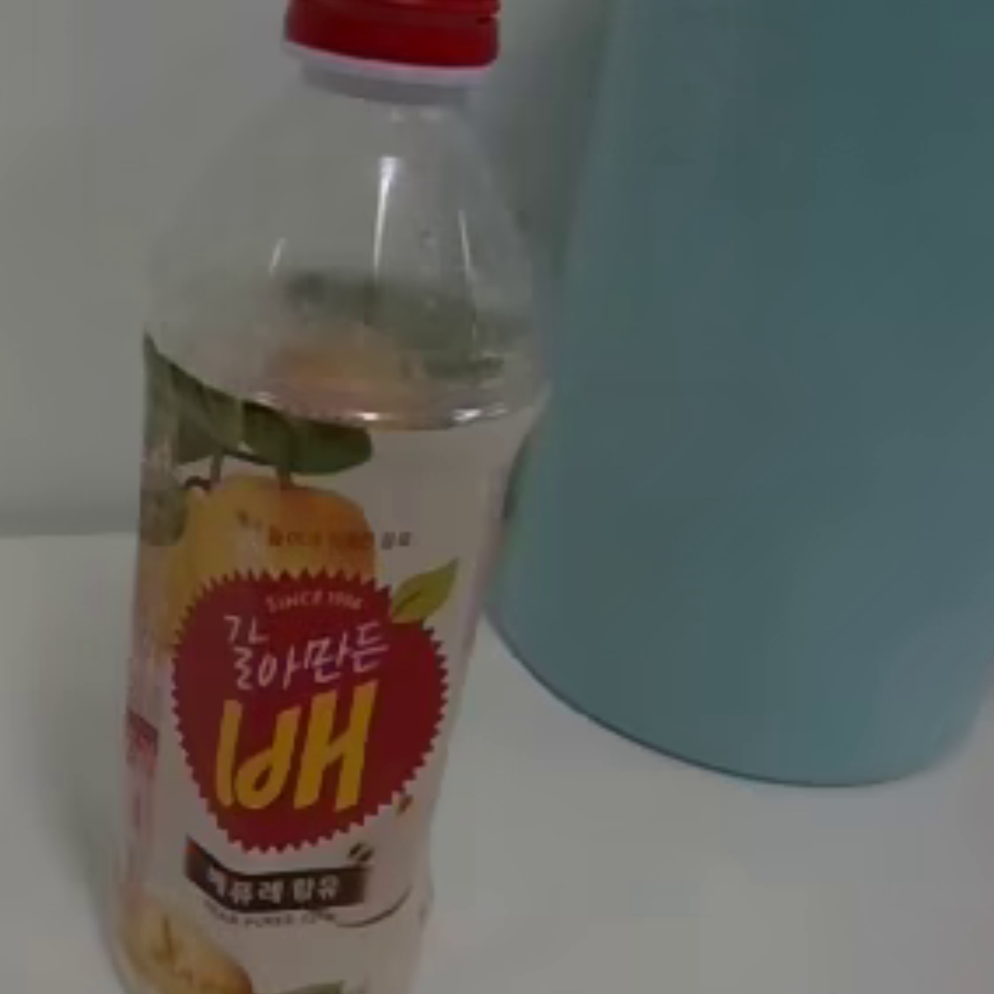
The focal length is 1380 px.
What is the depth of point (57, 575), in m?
0.433
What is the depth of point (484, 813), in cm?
36.0
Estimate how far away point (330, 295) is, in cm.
20.4
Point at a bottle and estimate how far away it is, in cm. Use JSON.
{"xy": [320, 523], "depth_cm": 21.6}
